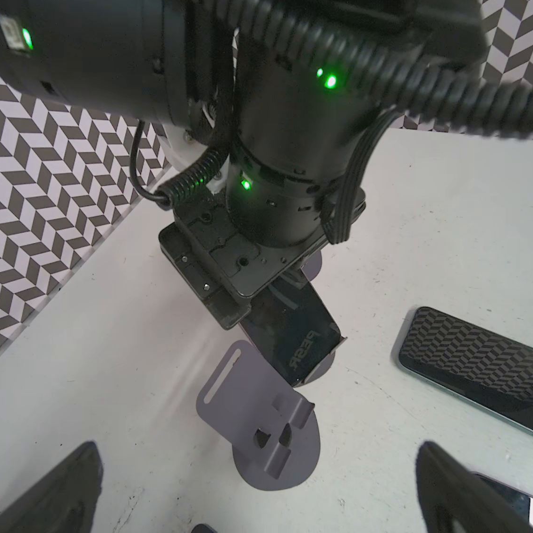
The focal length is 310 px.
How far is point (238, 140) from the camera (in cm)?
12.7
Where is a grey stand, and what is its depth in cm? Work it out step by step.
Position in the image: (250, 406)
Edges: (233, 448), (292, 388)
Apparent size = √((292 − 233)² + (448 − 388)²) = 84 px
Actual size ≈ 6.2 cm
Distance from the camera = focal length × actual size / apparent size = 310 × 6.2 / 84 = 22.9 cm
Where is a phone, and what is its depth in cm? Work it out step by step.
Position in the image: (515, 380)
Edges: (490, 411), (518, 342)
Apparent size = √((518 − 490)² + (411 − 342)²) = 74 px
Actual size ≈ 6.8 cm
Distance from the camera = focal length × actual size / apparent size = 310 × 6.8 / 74 = 28.5 cm
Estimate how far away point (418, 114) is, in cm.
7.0
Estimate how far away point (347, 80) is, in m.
0.074
